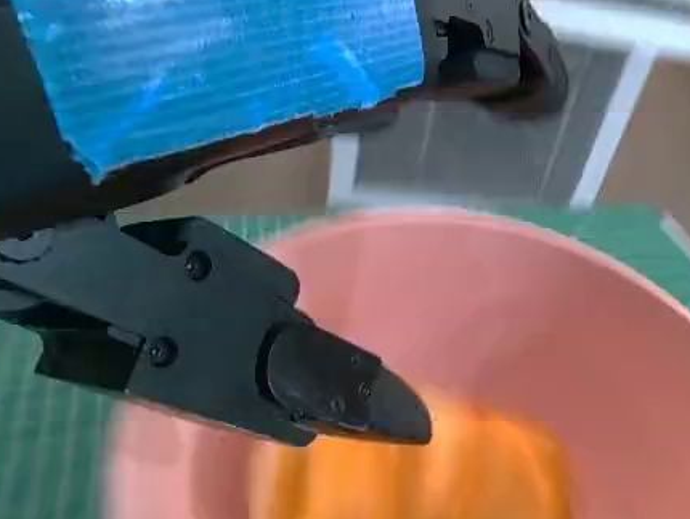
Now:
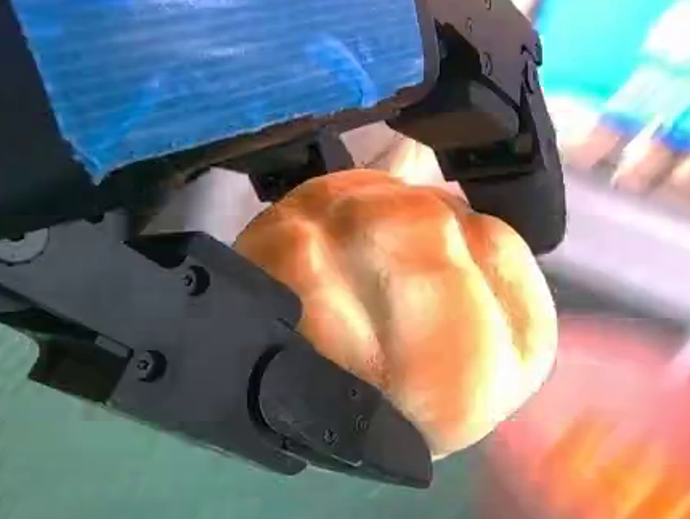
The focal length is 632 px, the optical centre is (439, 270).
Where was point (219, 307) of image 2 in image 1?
on the gripper
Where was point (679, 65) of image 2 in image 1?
out of view
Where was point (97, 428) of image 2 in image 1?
out of view
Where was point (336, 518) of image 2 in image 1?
out of view
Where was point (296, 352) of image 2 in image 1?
on the gripper
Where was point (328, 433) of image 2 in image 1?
on the gripper
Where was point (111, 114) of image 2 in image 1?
on the gripper
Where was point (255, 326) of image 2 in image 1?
on the gripper
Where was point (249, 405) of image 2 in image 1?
on the gripper
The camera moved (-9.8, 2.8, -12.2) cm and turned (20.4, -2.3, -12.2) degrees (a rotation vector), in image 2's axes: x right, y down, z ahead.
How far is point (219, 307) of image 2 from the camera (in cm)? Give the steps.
In image 1: it moves with the camera, so can't triangulate
Estimated depth ≈ 8.5 cm
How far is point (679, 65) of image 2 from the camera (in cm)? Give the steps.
In image 1: out of view, so can't triangulate
Estimated depth ≈ 113.1 cm
